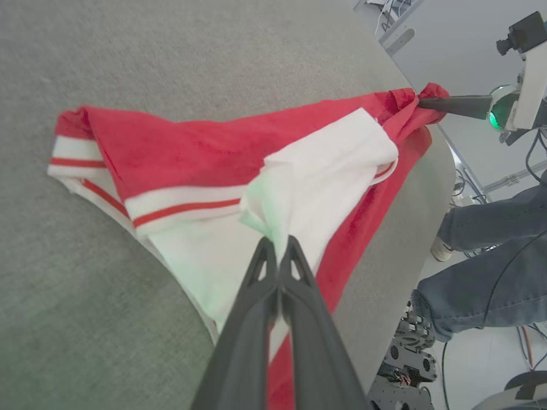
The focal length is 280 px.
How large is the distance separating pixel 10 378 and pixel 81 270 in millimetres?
50

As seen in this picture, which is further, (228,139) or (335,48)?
(335,48)

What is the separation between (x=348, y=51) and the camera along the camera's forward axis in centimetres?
42.0

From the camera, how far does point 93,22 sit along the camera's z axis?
20.5 cm

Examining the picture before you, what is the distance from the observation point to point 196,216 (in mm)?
169

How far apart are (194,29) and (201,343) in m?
0.265

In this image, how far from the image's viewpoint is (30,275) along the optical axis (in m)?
0.129

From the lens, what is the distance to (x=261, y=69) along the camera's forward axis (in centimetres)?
28.0

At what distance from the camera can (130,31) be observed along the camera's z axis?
8.63 inches

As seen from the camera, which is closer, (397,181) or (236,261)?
(236,261)

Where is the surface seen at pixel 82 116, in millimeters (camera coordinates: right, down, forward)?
(-112, -52, 163)

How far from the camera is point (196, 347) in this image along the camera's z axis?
0.511ft

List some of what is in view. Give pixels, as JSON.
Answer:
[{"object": "pale floor", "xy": [484, 367]}]

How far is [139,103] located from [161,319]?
0.141m

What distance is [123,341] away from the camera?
139 mm

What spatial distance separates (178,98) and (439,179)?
0.392 m

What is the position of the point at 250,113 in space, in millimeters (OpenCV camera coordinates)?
(-20, -81, 244)
